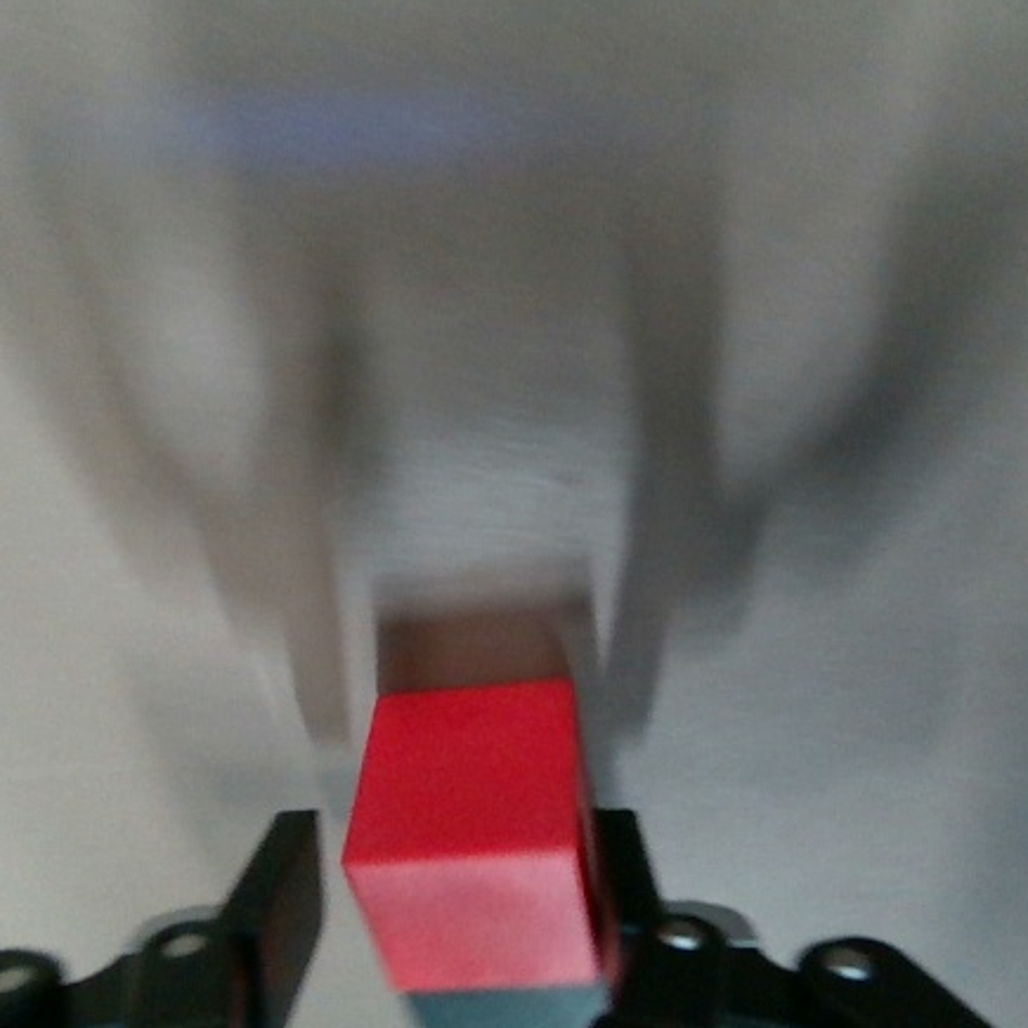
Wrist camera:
* **depth of the red cube:** 13.5 cm
* **the red cube est. width:** 3.7 cm
